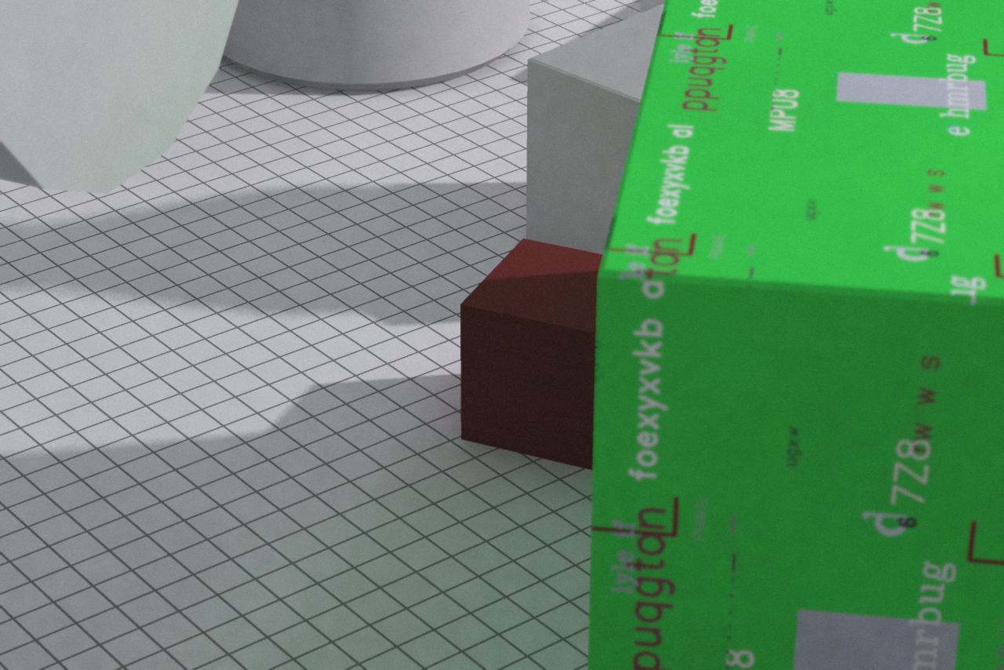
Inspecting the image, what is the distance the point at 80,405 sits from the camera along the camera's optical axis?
586 mm

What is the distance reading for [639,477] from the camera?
1.094 ft

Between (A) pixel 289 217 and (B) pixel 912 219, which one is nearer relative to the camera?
(B) pixel 912 219

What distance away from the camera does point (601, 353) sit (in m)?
0.325

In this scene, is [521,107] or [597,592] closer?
[597,592]

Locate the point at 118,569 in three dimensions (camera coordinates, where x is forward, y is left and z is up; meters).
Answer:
(0.527, 0.081, -0.050)

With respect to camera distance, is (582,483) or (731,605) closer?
(731,605)

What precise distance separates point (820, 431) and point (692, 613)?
35mm

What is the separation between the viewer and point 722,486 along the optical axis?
332 millimetres

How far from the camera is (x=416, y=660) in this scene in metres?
0.499

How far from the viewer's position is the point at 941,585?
335 millimetres

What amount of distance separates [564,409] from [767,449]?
0.753ft

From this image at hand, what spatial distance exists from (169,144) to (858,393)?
12.4 centimetres

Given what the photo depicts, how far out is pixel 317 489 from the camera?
554mm

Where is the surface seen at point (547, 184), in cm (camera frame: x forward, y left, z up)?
(64.5, -1.2, 3.9)

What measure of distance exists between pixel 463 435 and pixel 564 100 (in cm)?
10.3

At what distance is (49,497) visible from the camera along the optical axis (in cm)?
55.1
